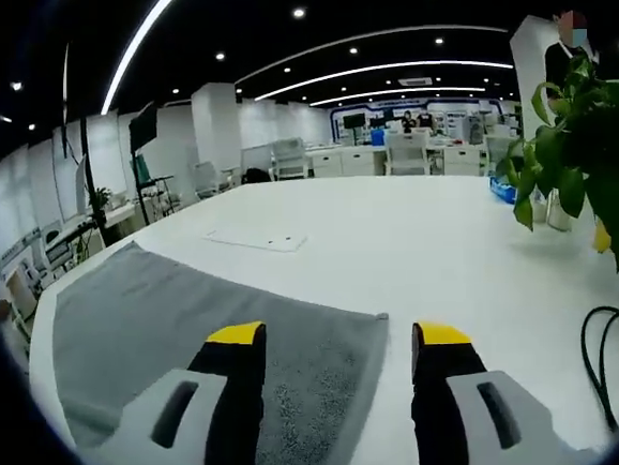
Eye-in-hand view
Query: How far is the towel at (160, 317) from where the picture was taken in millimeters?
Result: 240 millimeters
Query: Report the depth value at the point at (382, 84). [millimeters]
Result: 4710 millimeters
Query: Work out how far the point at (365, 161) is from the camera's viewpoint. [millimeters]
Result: 2464 millimeters
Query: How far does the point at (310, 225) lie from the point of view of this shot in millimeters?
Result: 459 millimeters
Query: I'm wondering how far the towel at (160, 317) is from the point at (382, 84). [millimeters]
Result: 6289 millimeters
